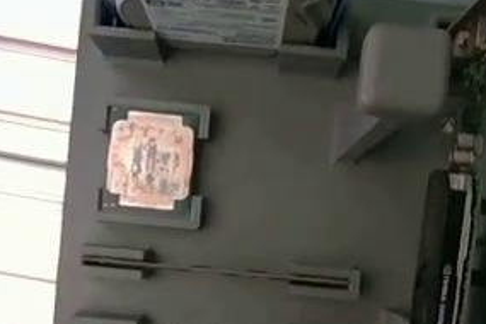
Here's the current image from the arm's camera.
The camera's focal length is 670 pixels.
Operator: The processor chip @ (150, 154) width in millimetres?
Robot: 43 millimetres
